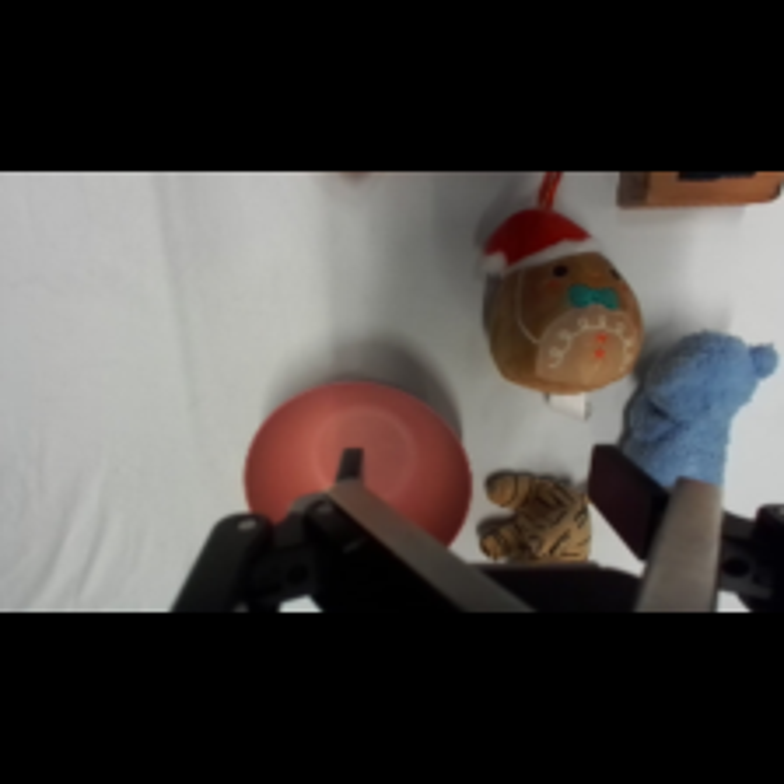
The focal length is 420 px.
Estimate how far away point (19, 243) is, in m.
0.335
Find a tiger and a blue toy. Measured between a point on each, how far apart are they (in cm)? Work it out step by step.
Tiger: at (540, 512), depth ≈ 35.6 cm
Blue toy: at (694, 411), depth ≈ 30.3 cm
Offset in the image plane ≈ 12.7 cm
Depth offset = 35.6 − 30.3 = 5.3 cm
Straight-line distance = √(offset in the image plane² + depth offset²) = √(12.7² + 5.3²) = 13.8 cm
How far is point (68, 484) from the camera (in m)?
0.401
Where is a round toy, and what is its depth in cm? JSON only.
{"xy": [561, 316], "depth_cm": 26.5}
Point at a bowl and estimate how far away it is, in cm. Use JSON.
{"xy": [386, 442], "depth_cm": 37.4}
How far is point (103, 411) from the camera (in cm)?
37.7
